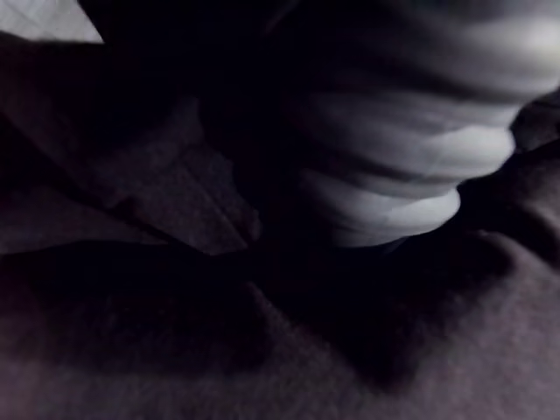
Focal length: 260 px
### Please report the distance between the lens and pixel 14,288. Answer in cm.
approx. 6.2 cm

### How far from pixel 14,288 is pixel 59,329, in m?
approx. 0.017 m

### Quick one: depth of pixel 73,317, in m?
approx. 0.061 m

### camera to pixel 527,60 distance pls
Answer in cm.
approx. 8.1 cm

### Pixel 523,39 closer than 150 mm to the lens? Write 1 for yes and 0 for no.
1

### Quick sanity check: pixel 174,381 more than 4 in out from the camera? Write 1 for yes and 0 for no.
0

